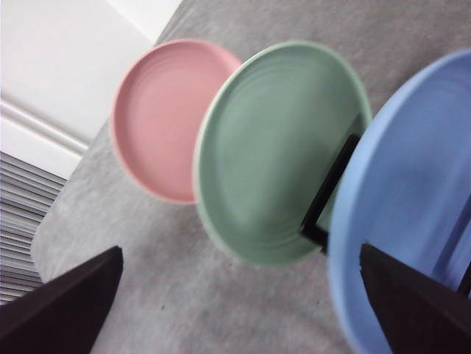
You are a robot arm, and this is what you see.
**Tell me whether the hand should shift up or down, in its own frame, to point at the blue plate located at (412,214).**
Down.

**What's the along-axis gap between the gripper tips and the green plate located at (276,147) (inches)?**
7.7 in.

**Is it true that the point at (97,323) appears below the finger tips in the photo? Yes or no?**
Yes.

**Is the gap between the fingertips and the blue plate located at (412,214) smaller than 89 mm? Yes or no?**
No.

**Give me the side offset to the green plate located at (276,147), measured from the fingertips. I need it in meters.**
Right 0.032 m.

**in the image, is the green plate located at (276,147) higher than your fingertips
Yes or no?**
Yes.

